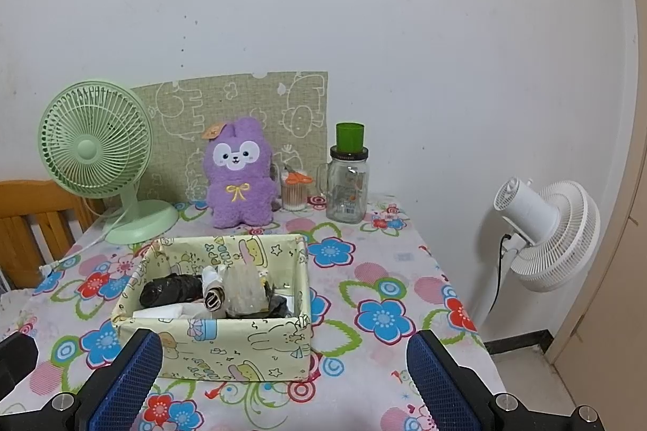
(1) Does a tool sliding straight from the purple plush bunny to the green desk fan @ (x=95, y=127) move toward the image's left edge? Answer in JSON.
Solution: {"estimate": "yes"}
(2) Numbering them 1 and 2 from the right in this photo, which gets number 1, the green desk fan @ (x=95, y=127) or the white floor fan @ (x=555, y=223)? Answer in JSON.
Solution: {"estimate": "the white floor fan"}
(3) If objects were handed over in order from the top of the image to the bottom, which of the purple plush bunny or the white floor fan @ (x=555, y=223) would be handed over first? Answer in JSON.
Solution: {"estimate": "the purple plush bunny"}
(4) With pixel x growing to the right, is the x of the white floor fan @ (x=555, y=223) minus the x of the purple plush bunny positive or negative? Answer in JSON.
Solution: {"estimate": "positive"}
